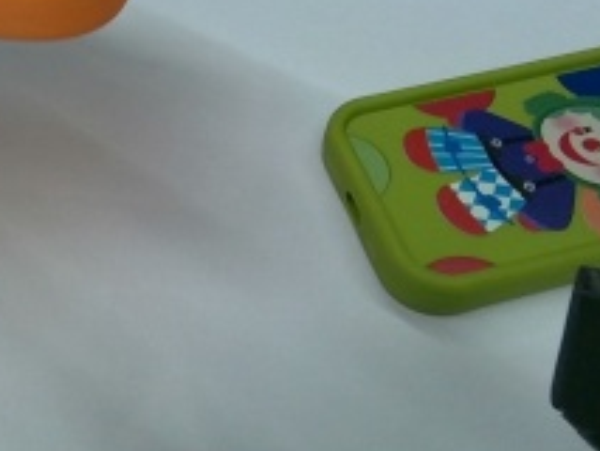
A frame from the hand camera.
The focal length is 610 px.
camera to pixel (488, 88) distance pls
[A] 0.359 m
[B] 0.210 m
[B] 0.210 m
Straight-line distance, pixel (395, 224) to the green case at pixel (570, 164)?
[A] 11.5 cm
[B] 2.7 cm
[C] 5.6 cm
[C] 5.6 cm
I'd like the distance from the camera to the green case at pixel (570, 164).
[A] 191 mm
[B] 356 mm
[A] 191 mm
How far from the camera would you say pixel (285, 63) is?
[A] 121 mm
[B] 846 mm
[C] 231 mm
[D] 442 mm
[C] 231 mm
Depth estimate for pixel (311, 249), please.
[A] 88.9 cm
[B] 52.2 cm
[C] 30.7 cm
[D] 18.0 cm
[D] 18.0 cm
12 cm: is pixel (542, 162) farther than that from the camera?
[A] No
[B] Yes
[B] Yes
